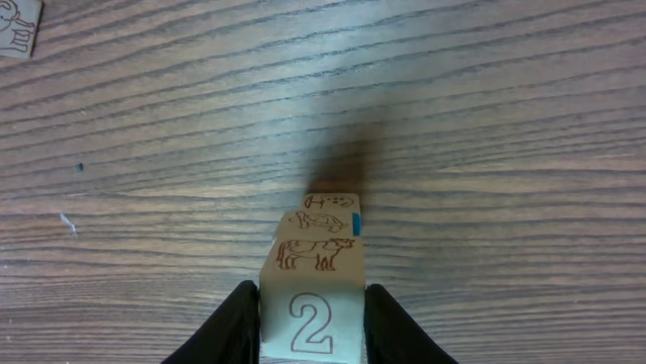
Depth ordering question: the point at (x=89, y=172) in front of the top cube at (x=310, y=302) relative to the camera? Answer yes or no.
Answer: no
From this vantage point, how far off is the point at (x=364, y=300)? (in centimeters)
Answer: 8.9 cm
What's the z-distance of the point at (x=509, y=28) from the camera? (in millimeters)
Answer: 151 mm
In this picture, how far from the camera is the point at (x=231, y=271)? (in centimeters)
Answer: 19.4 cm
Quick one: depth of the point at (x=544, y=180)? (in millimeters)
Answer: 167 mm
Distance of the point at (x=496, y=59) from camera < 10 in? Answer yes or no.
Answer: yes
